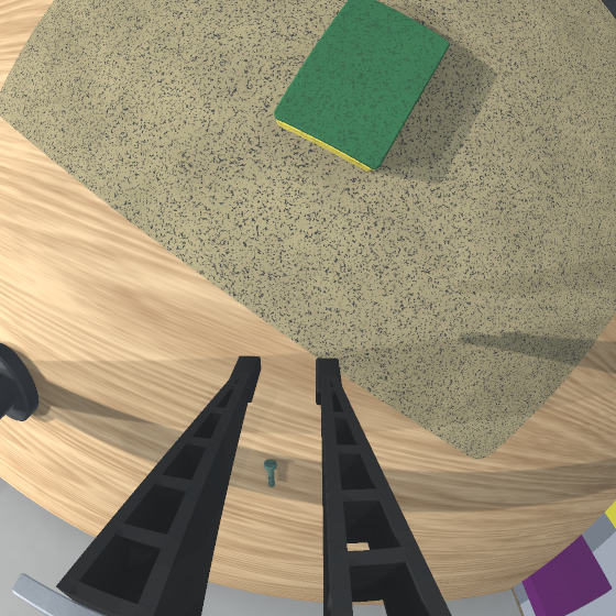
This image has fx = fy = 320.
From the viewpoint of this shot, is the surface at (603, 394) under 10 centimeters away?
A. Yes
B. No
B
